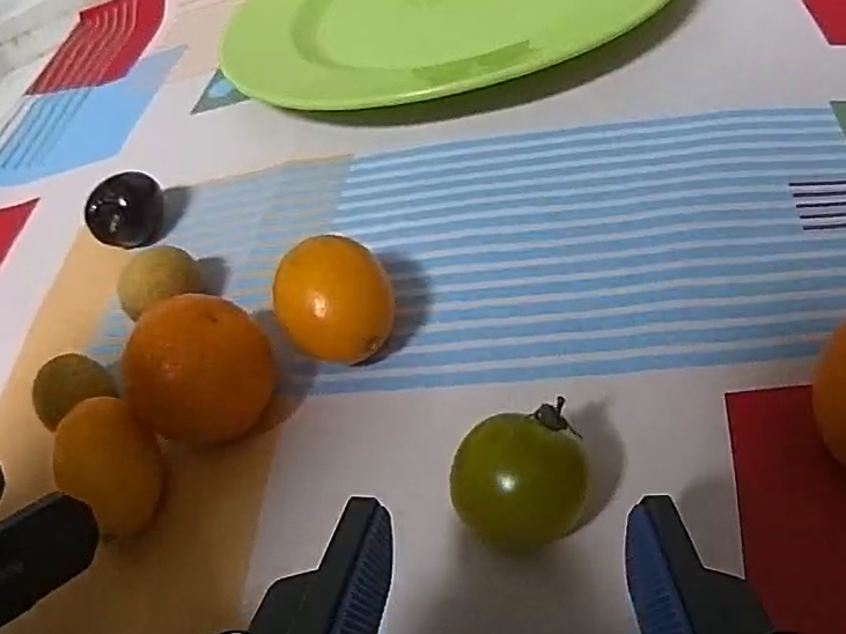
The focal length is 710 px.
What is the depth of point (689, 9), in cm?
26.8
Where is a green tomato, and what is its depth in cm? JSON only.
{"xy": [517, 480], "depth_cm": 13.4}
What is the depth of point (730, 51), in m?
0.245
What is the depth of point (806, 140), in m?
0.208
